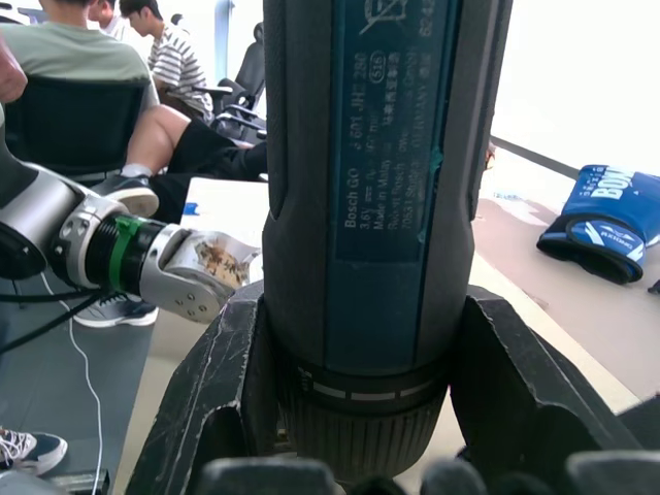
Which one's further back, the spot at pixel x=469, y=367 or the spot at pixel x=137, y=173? spot at pixel x=137, y=173
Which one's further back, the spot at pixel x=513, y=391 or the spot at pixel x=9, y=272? spot at pixel x=9, y=272
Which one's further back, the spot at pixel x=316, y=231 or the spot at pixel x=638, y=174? spot at pixel x=638, y=174
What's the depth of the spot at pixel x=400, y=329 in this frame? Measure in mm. 66
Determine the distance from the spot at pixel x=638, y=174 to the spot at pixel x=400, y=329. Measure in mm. 766
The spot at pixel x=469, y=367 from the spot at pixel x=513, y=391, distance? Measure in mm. 14
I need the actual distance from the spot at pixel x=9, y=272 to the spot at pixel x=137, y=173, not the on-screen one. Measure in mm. 1019
